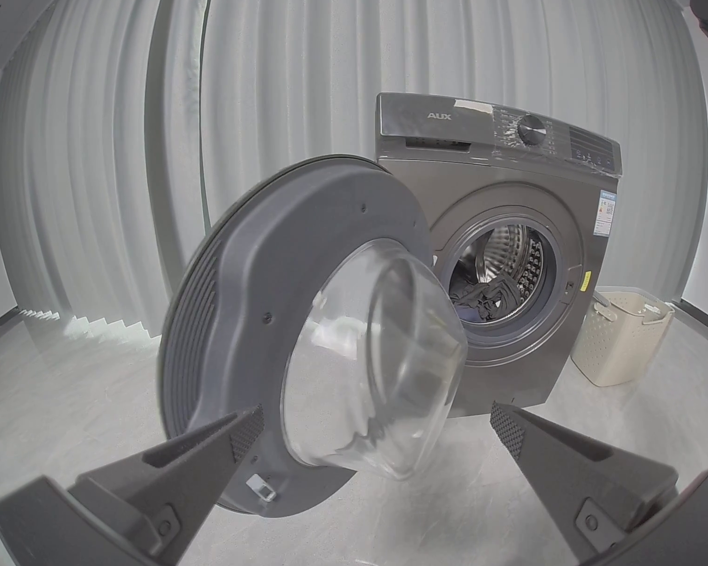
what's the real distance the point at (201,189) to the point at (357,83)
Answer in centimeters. Around 76.6 centimeters.
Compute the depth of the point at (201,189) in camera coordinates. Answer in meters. Around 0.916 meters.
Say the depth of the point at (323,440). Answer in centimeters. The depth is 18.6 centimeters.
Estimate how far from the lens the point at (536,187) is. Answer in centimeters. Its depth is about 39.2 centimeters.
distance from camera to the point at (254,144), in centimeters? Somewhere near 85.9 centimeters.
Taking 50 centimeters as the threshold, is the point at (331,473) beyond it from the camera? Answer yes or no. no
